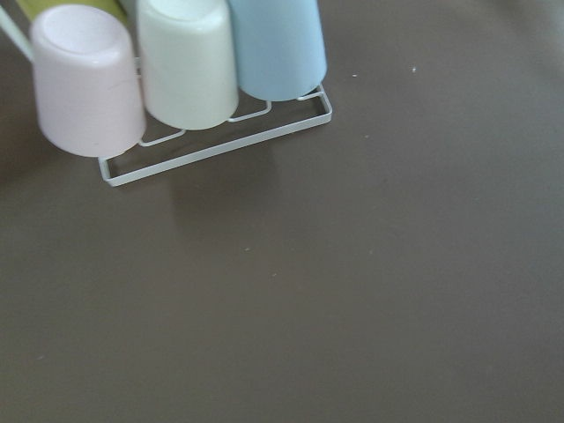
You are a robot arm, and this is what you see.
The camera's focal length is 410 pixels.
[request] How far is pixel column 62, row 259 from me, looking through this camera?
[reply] Roughly 0.369 m from the viewpoint.
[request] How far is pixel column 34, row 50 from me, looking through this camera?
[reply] Roughly 0.254 m from the viewpoint.
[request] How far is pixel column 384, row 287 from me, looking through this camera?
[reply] Roughly 0.354 m from the viewpoint.
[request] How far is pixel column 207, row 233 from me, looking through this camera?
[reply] Roughly 0.374 m from the viewpoint.
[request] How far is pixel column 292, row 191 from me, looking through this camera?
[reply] Roughly 0.386 m from the viewpoint.
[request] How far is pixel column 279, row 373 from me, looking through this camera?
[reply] Roughly 0.333 m from the viewpoint.
